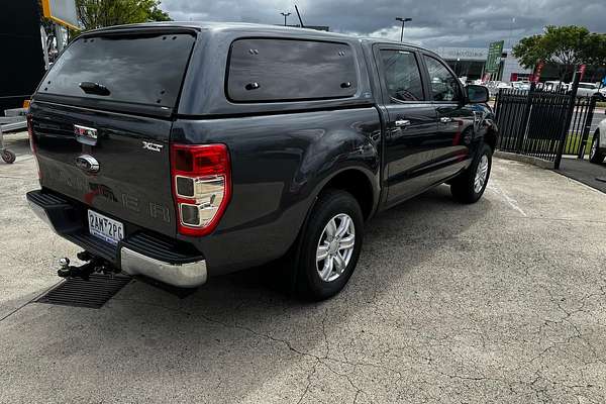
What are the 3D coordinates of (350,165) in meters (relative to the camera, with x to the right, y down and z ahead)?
(0.33, -0.25, 3.11)

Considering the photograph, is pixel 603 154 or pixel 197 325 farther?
pixel 603 154

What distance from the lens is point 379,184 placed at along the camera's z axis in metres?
3.57

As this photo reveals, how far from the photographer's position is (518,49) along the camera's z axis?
63.9 m

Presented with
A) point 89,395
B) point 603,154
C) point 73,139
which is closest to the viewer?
point 89,395

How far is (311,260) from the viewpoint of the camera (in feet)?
9.79

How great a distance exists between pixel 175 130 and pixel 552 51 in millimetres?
66731

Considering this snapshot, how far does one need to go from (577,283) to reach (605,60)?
220 feet

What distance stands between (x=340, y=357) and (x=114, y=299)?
169cm

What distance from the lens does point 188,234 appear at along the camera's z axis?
91.4 inches

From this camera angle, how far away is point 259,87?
2.57 m

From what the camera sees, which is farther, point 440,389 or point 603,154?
point 603,154

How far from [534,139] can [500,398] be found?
8.17 m

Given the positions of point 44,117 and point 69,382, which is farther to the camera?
point 44,117

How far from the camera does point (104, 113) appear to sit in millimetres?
2555

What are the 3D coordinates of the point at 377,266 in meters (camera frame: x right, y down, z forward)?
(0.64, 0.55, 3.93)

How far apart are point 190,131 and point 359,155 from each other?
53.1 inches

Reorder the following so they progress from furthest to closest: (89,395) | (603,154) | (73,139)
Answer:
(603,154)
(73,139)
(89,395)

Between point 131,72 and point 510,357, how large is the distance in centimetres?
276

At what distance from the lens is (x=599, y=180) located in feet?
25.4

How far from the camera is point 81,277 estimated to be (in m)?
3.01

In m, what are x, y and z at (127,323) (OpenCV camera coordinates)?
(-1.14, 0.79, 2.97)

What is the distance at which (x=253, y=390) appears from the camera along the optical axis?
7.84ft
